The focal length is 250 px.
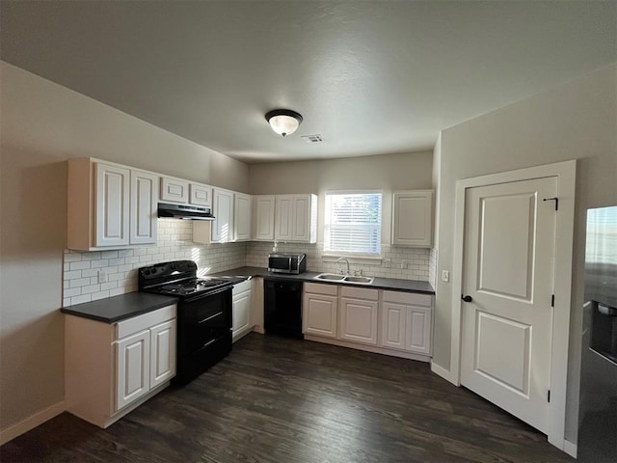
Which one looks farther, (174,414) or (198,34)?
(174,414)

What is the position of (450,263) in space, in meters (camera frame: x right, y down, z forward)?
(1.58, 0.36, 2.83)

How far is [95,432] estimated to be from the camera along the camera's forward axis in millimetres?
2006

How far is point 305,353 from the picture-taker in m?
3.38

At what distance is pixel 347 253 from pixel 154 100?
3.17m

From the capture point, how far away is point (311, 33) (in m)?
1.49

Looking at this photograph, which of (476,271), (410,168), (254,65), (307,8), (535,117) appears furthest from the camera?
(410,168)

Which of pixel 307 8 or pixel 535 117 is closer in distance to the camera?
pixel 307 8

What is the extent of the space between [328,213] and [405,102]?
227 cm

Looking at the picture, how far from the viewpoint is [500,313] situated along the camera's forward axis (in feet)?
7.73

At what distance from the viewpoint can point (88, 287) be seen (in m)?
2.35

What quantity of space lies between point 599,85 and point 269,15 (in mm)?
2304

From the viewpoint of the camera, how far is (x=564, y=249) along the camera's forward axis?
1938mm

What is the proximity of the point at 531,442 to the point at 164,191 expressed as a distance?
13.1 ft

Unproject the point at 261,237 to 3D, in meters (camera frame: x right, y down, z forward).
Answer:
(-0.81, 0.11, 4.41)

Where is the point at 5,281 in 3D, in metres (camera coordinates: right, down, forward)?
(-2.23, 0.36, 1.86)

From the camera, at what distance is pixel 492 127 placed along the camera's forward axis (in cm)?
244

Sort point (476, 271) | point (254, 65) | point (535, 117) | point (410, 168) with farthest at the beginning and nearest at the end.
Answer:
point (410, 168), point (476, 271), point (535, 117), point (254, 65)

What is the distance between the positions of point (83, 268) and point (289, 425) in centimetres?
229

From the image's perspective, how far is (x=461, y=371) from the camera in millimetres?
2678

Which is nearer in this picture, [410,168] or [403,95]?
[403,95]

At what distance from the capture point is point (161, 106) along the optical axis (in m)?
2.47

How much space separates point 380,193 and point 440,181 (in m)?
1.16
